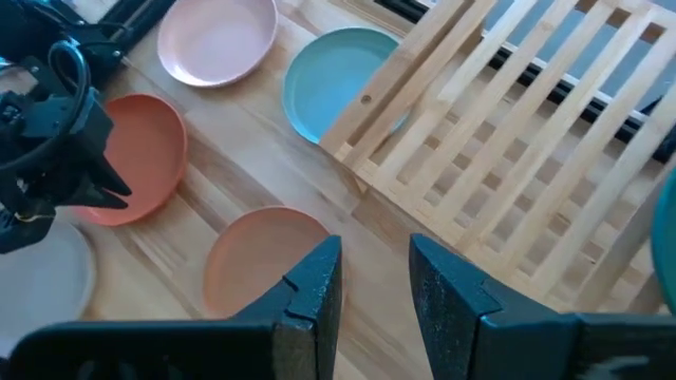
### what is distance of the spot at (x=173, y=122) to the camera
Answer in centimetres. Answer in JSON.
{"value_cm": 50.2}

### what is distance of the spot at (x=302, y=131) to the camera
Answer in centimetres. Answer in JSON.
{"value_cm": 46.7}

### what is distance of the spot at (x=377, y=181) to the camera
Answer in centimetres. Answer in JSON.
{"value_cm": 27.3}

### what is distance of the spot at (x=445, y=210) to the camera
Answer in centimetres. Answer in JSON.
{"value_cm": 25.9}

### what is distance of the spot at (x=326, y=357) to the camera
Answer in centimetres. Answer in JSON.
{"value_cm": 7.2}

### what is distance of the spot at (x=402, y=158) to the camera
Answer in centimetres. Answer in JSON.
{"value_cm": 27.4}

